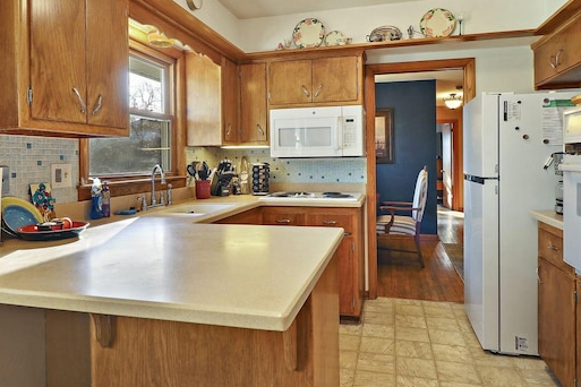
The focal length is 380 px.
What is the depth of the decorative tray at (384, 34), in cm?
308.6
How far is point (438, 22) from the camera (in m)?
2.961
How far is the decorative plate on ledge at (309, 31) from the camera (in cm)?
323.8
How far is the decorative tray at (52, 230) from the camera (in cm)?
148.0
